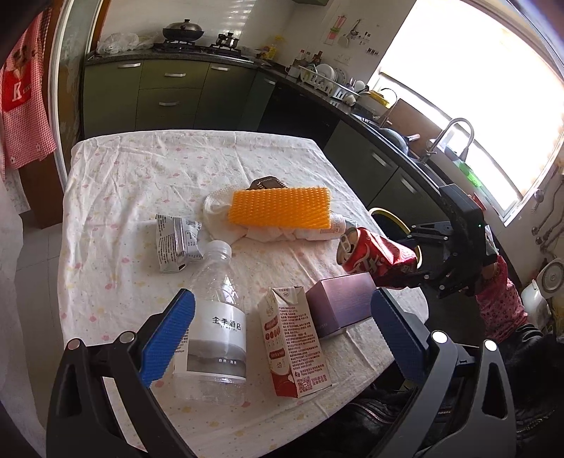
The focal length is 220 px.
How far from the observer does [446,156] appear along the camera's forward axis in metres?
1.027

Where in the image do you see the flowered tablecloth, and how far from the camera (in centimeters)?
[141, 169], 30.9 centimeters

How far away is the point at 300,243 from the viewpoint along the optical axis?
1.121 feet

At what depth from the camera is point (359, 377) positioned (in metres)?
0.226

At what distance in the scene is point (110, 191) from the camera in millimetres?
255

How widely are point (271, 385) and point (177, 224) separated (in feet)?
0.700

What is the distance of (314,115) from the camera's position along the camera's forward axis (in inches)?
43.55

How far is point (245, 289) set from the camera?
0.841 feet

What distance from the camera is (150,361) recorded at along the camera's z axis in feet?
0.199

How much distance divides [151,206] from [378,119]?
1481 millimetres

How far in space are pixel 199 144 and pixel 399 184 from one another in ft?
2.776

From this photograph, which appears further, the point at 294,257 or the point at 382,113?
the point at 382,113

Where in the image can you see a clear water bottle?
(215,324)

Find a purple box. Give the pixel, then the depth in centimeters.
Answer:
(342, 303), 19.9 centimeters

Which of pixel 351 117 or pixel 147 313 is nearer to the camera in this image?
pixel 147 313

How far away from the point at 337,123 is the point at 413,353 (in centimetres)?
116.1

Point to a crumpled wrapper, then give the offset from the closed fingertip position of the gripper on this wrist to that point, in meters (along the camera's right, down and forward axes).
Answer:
(176, 240), offset (-0.118, -0.026, 0.098)

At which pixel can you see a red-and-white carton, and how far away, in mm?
[296, 342], 184 mm

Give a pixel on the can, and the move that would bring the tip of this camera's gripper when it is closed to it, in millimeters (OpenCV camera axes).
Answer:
(374,257), offset (118, -3, 123)

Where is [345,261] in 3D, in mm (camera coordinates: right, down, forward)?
(86, 39, 275)

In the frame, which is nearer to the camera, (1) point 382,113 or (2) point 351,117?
(2) point 351,117

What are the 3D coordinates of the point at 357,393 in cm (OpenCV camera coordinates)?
(9.9, 20.6, 20.8)

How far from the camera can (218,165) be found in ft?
1.290
